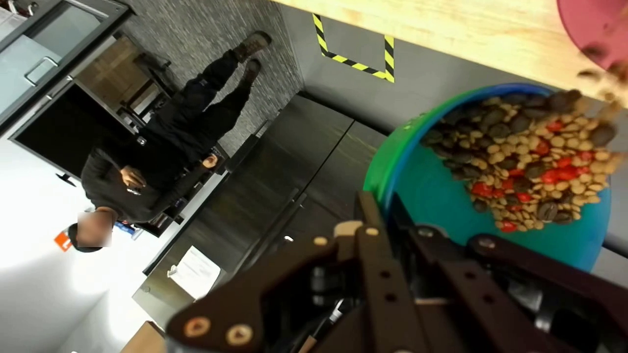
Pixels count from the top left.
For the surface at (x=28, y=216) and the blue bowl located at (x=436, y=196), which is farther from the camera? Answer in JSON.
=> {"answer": "surface at (x=28, y=216)"}
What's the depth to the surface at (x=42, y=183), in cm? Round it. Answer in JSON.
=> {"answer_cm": 297}
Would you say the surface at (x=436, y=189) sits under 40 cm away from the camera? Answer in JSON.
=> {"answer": true}
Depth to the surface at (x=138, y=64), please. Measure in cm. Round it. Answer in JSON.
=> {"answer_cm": 333}
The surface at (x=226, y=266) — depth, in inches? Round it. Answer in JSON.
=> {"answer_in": 89}
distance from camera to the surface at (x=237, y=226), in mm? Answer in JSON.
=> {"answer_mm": 2317}
